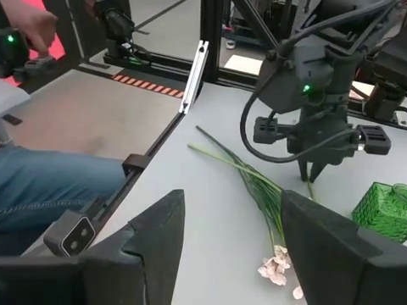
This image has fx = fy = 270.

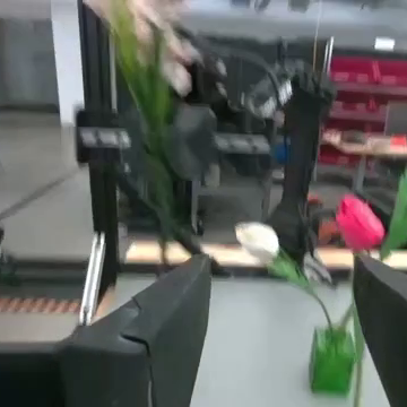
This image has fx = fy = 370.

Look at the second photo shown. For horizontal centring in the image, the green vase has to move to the left.
